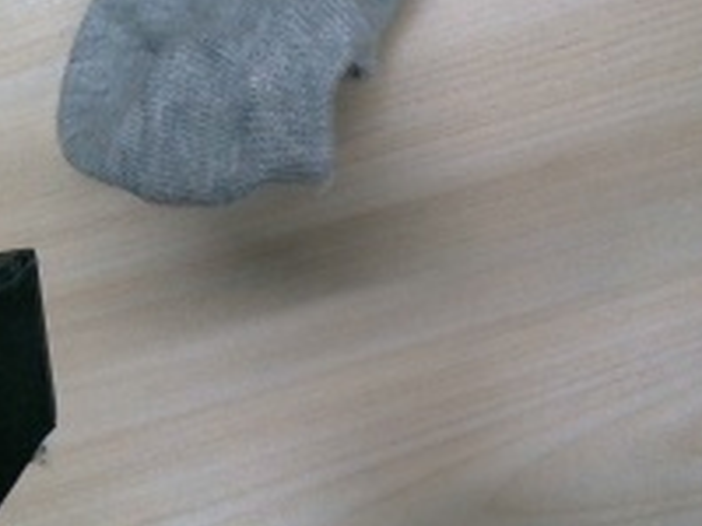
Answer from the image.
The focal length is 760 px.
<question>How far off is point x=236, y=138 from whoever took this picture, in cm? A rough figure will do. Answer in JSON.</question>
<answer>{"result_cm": 12}</answer>
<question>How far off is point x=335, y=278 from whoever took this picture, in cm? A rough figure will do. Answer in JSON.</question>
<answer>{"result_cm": 17}</answer>
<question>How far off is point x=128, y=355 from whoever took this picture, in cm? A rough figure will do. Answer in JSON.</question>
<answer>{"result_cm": 17}</answer>
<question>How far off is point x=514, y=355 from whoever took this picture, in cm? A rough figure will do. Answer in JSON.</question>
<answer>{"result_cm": 16}</answer>
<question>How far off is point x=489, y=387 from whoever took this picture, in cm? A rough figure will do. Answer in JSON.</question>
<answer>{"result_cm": 16}</answer>
